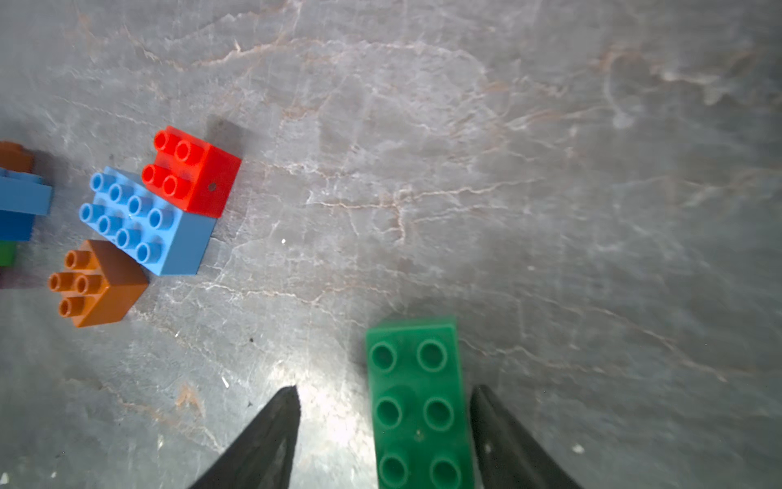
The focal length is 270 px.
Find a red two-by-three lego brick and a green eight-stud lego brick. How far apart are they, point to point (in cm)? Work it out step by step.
Red two-by-three lego brick: at (191, 174), depth ≈ 13.0 cm
Green eight-stud lego brick: at (414, 365), depth ≈ 8.4 cm
Offset in the image plane ≈ 12.0 cm
Depth offset = 13.0 - 8.4 = 4.6 cm
Straight-line distance = sqrt(offset in the image plane^2 + depth offset^2) = sqrt(12.0^2 + 4.6^2) = 12.9 cm
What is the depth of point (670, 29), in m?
0.094
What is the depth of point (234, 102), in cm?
14.9
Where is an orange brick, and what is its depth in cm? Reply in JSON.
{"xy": [102, 284], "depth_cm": 14.1}
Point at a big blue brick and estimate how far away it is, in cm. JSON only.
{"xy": [164, 235], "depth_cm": 13.1}
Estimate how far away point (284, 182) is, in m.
0.136
